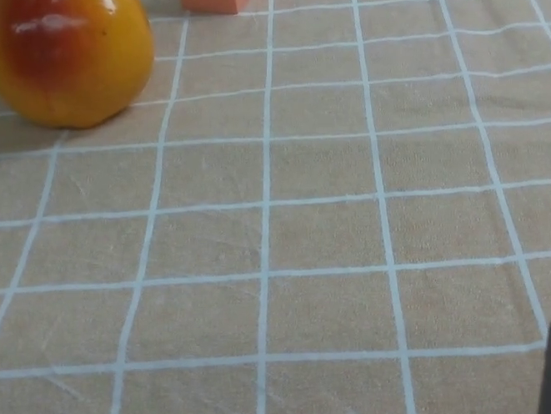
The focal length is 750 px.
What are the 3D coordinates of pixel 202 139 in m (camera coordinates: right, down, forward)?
(-0.034, -0.031, 0.350)

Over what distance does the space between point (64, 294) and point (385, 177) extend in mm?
137

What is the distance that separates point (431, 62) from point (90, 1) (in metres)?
0.166

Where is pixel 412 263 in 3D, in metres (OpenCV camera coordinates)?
(0.051, 0.021, 0.282)

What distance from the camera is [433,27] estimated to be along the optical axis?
0.398 m

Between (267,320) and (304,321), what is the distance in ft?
0.044

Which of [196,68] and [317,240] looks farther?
[196,68]

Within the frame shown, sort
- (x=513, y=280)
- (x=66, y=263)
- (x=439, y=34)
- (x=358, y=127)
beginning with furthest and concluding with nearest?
(x=439, y=34)
(x=358, y=127)
(x=66, y=263)
(x=513, y=280)

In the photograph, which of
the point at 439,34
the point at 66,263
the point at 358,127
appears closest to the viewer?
the point at 66,263

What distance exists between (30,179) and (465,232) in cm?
19.2

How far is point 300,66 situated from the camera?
15.19 inches

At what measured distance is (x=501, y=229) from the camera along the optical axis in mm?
289

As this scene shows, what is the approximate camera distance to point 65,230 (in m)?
0.317

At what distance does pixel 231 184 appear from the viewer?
32.6 cm

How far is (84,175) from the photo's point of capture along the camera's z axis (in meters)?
0.341

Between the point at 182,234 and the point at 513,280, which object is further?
the point at 182,234

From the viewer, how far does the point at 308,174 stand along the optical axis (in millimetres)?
325

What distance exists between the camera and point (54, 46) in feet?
1.043

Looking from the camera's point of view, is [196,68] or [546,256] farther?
[196,68]

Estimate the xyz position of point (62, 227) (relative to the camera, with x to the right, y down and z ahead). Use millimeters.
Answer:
(-89, 8, 318)

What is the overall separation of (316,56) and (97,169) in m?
0.128

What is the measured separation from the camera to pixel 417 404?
0.240 metres

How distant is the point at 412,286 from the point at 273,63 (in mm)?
163
